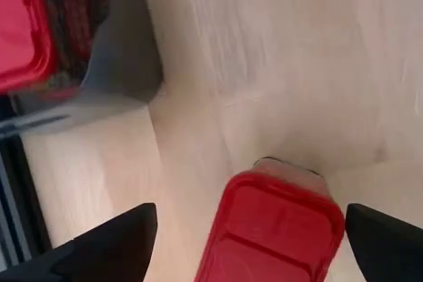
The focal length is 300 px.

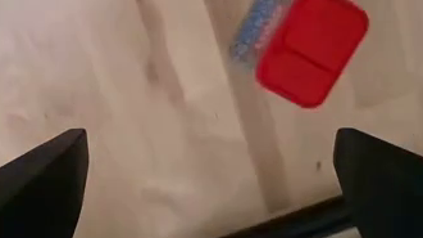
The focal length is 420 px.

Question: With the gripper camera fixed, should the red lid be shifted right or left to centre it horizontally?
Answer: left

